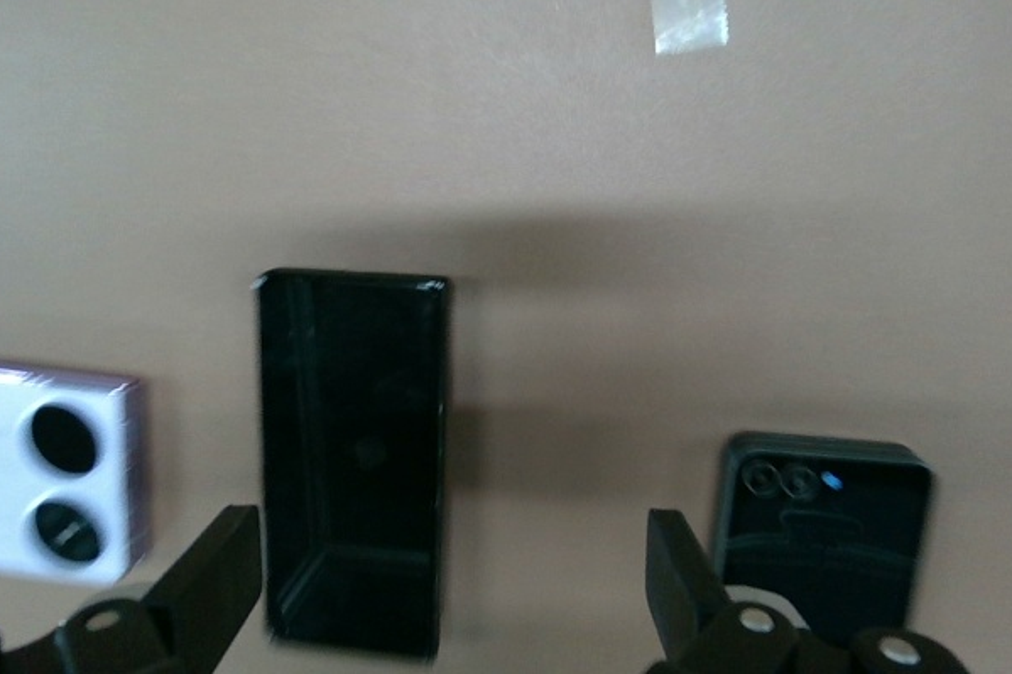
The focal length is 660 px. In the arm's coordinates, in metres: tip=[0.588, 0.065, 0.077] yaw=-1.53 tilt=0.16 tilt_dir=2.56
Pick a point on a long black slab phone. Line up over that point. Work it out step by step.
Long black slab phone: at (355, 460)
Spot straight below the gripper: (492, 386)
Offset right in the image ≈ -0.049 m
Offset up in the image ≈ -0.022 m
Image right, in the arm's axes = (cos(yaw), sin(yaw)) = (cos(-1.53), sin(-1.53)) = (0.041, -0.999)
Image up, in the arm's axes = (-sin(yaw), cos(yaw)) = (0.999, 0.041)
Move = offset right × image right + offset up × image up = -0.049 × (0.041, -0.999) + (-0.022) × (0.999, 0.041) = (-0.024, 0.048) m
Target = tip + move = (0.588, 0.065) + (-0.024, 0.048) = (0.564, 0.113) m
Length of the move = √((-0.024)² + 0.048²) = 0.054 m
Lined up already (within 0.02 m)? 0.054 ≥ 0.02, so no
